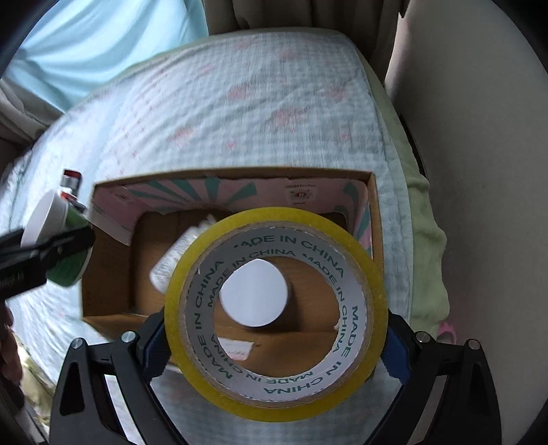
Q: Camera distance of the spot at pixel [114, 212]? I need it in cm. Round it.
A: Maybe 22 cm.
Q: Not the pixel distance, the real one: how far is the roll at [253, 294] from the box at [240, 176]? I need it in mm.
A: About 109 mm.
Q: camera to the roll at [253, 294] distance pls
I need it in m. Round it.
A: Looks like 0.20 m.
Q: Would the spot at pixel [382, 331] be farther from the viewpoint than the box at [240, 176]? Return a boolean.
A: False
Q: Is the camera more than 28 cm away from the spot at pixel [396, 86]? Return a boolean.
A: True
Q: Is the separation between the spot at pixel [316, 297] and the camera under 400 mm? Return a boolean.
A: True
